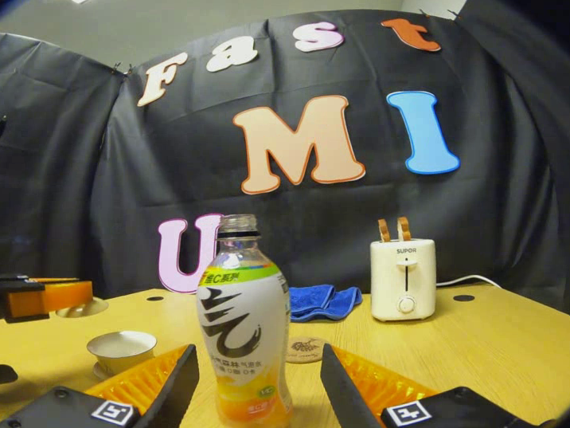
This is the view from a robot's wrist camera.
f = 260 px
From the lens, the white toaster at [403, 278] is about 17 inches away.
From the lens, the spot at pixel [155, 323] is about 19 inches away.
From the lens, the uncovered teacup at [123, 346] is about 9 inches away.
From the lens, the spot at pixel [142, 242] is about 35 inches away.
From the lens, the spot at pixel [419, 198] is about 27 inches away.
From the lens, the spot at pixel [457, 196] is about 25 inches away.
